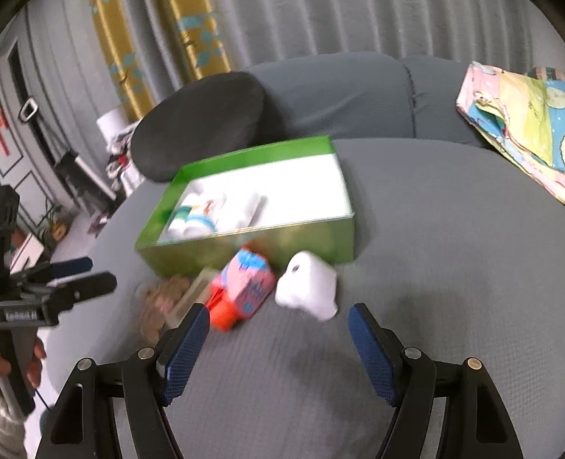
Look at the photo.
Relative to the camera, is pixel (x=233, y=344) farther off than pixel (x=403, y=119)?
Nope
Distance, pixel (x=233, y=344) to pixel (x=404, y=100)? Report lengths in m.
0.610 meters
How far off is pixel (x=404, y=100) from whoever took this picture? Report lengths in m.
0.454 meters
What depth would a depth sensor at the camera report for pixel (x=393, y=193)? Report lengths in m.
0.333 meters
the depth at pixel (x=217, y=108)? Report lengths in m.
0.449 meters
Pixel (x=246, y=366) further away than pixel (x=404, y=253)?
Nope
